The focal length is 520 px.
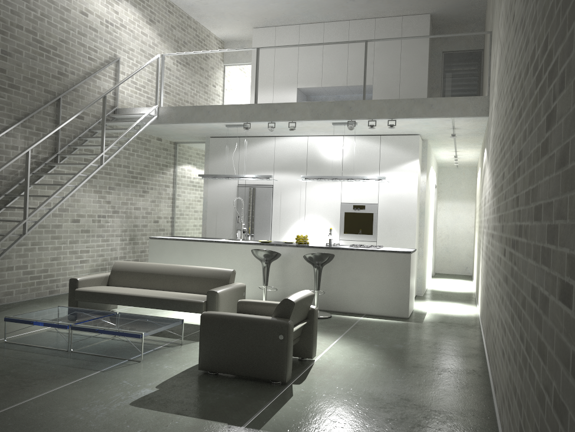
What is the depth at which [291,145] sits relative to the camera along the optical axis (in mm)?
10189

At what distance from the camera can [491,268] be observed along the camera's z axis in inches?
216

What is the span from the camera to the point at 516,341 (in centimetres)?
284

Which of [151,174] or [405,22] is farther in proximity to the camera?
[405,22]

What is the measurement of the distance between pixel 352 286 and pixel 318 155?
3.12m

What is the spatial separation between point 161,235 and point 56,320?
604 centimetres

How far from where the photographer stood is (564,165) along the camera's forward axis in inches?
66.2

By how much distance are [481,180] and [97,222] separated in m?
7.12

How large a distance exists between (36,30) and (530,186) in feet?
25.5

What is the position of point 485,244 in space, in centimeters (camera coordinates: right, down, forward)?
(269, 38, 709)

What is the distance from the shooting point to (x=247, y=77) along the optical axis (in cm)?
1377

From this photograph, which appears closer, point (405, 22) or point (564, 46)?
point (564, 46)

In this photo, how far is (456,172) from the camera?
1464cm

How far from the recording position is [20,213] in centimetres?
775

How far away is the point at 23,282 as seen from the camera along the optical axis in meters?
7.84

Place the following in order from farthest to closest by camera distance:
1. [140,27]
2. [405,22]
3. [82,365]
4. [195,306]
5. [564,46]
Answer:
[405,22]
[140,27]
[195,306]
[82,365]
[564,46]

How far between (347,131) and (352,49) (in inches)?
134

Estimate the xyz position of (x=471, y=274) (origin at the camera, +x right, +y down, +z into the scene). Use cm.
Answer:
(510, 161, 1446)

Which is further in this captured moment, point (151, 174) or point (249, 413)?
point (151, 174)

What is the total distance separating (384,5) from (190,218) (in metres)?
6.22

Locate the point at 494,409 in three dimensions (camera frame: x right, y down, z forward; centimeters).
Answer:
(158, 148, 399)

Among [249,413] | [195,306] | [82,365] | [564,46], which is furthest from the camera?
[195,306]

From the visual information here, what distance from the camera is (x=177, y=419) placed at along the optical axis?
3.57 m
